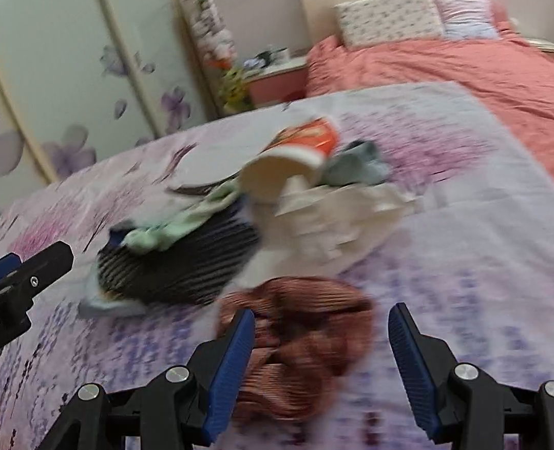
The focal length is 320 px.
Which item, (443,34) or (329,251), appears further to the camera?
(443,34)

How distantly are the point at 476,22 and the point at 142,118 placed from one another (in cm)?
215.4

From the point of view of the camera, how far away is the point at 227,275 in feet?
0.738

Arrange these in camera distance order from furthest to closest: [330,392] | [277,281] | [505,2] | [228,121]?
1. [505,2]
2. [228,121]
3. [277,281]
4. [330,392]

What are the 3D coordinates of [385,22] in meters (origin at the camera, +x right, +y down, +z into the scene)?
(0.624, -1.268, 1.590)

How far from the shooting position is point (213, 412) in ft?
0.229

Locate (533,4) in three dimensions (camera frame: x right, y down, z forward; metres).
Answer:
(1.903, -1.792, 1.385)

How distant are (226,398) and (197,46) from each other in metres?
2.377

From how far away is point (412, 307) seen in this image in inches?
6.53

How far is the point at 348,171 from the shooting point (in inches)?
7.94

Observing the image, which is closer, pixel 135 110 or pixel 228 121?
pixel 228 121

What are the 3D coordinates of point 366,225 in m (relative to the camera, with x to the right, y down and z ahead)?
(0.056, 0.000, 0.191)

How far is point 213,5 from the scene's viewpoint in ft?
5.765

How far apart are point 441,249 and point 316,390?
0.401ft

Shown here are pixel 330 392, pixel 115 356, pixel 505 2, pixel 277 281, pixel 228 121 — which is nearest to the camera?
pixel 330 392

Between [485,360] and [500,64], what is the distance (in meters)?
1.626

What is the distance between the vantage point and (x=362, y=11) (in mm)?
1607

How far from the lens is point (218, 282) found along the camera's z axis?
222 mm

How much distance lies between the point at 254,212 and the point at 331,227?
0.084 meters

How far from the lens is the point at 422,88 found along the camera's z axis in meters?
0.397

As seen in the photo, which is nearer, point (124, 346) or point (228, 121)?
point (124, 346)

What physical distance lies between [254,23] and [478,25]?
153.9cm

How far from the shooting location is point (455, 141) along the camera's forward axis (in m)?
0.275
